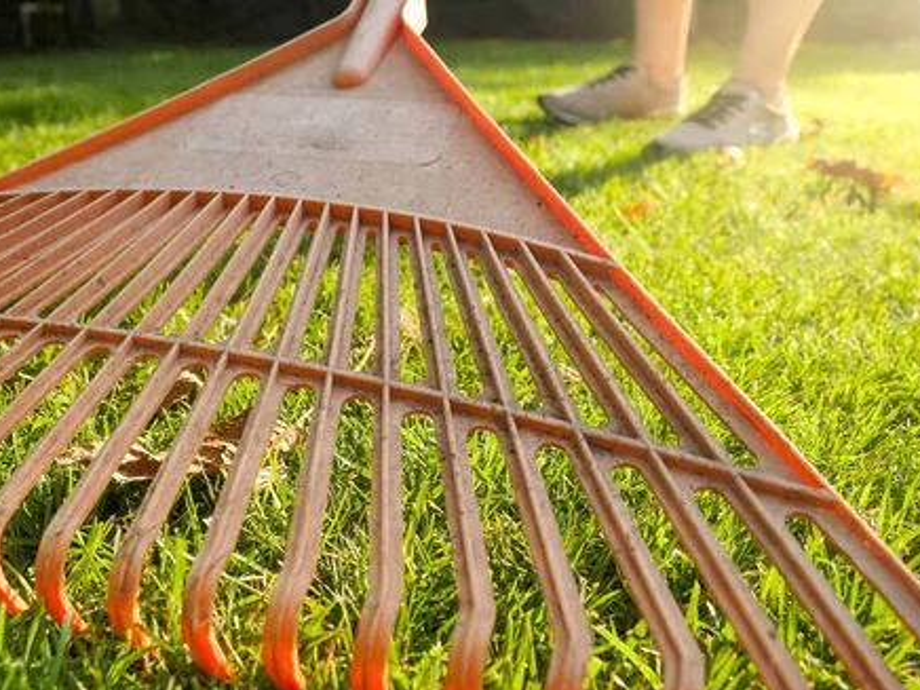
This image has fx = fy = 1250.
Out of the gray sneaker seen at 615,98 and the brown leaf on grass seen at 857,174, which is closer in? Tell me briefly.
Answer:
The brown leaf on grass sits closer.
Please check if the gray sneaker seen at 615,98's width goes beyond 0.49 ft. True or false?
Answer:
False.
